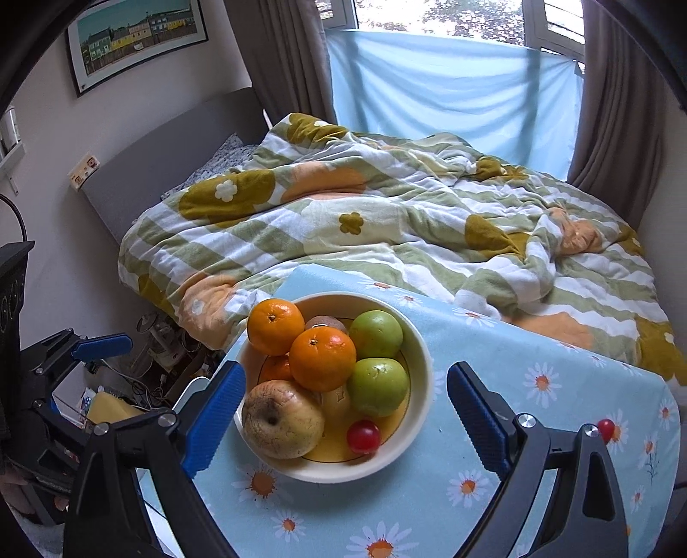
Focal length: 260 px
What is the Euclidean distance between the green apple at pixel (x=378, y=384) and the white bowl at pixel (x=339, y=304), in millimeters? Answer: Around 115 mm.
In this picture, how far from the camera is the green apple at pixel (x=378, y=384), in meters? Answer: Around 0.208 m.
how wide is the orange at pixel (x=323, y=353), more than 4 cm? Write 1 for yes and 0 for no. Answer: 1
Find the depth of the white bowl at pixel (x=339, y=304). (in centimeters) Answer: Around 29.9 cm.
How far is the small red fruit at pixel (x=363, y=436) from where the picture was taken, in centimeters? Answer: Around 20.0 cm.
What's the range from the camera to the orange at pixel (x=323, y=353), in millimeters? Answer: Around 205 mm.
